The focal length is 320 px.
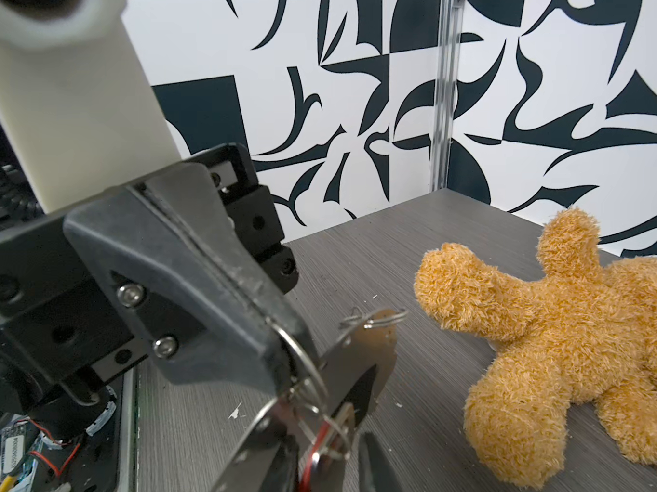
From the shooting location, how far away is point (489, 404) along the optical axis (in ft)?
0.802

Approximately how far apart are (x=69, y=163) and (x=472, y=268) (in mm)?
272

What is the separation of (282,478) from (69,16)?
123mm

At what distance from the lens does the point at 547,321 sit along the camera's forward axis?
30.0 cm

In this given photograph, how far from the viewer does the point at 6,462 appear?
0.309 m

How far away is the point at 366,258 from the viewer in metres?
0.584

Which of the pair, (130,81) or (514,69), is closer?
(130,81)

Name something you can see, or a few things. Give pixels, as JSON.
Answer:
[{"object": "keyring", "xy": [310, 369]}]

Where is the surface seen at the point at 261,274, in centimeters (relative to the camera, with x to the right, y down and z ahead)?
(-1.7, 0.7, 8.2)

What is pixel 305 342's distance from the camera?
7.1 cm

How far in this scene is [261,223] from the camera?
16.3 centimetres

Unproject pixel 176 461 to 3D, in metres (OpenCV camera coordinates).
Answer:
(-0.151, 0.201, 0.312)

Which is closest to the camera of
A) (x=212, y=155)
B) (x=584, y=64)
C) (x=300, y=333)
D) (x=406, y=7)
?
(x=300, y=333)

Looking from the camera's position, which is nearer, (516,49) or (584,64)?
(584,64)

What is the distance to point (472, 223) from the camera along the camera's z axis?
2.158ft

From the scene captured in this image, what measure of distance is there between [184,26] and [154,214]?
1.870 feet

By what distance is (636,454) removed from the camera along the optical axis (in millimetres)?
259

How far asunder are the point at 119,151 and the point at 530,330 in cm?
34.3
